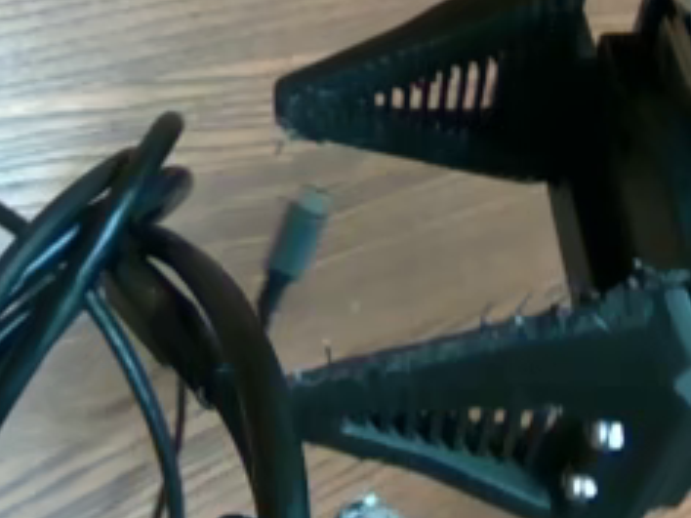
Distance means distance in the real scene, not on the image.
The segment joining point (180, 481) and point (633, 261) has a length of 13 inches.
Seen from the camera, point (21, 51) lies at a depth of 17 inches.
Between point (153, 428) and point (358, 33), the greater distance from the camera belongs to point (358, 33).
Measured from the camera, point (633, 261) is 8 inches away.
